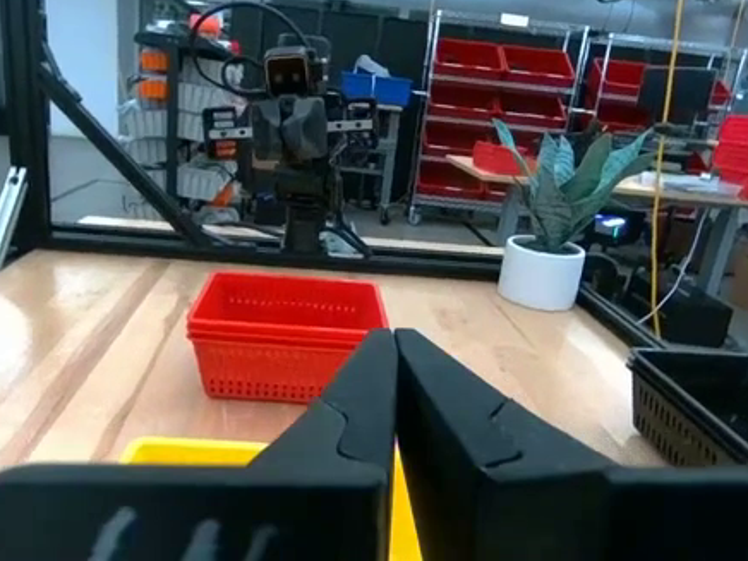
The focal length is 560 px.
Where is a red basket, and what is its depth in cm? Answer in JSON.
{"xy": [465, 57], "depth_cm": 415.1}
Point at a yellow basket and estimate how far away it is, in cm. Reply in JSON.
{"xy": [187, 448], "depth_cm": 26.1}
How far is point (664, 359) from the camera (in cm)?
43.3
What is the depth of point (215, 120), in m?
0.58
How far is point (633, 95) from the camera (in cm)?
408.2
